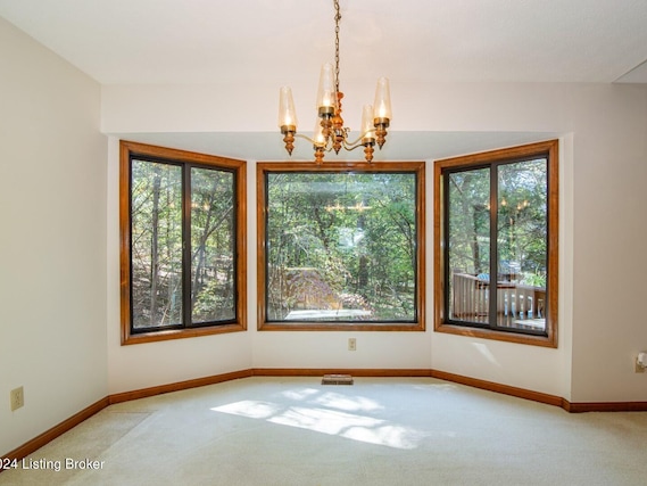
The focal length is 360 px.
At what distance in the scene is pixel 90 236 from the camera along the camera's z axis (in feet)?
9.41

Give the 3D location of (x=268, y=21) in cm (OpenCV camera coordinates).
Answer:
(-31, -129, 210)

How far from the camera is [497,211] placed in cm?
331

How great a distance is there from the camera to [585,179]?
2775 mm

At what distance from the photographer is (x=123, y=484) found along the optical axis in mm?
2011

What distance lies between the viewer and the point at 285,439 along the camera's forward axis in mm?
2414

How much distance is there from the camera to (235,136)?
3003 mm

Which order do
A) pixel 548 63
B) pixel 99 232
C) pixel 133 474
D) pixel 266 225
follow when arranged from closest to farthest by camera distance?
pixel 133 474 → pixel 548 63 → pixel 99 232 → pixel 266 225

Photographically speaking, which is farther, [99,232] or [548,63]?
[99,232]

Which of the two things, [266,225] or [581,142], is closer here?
[581,142]

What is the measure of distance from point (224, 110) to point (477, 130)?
2.04m

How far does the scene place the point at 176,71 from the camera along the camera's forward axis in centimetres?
273

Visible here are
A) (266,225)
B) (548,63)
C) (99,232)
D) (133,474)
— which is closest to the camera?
(133,474)

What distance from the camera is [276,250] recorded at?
379 cm

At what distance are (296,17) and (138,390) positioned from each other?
10.3 feet

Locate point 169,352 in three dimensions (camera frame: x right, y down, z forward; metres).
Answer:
(-1.38, 0.99, 3.30)

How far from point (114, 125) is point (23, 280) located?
1362 millimetres

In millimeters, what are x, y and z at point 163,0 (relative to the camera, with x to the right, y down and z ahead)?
(-860, -1305, 1969)

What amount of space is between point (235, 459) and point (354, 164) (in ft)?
8.79

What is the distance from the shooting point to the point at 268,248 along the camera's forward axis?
3789mm

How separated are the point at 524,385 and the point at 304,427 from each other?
1.95 metres

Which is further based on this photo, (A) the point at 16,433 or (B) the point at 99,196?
(B) the point at 99,196

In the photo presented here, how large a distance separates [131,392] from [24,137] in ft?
6.89
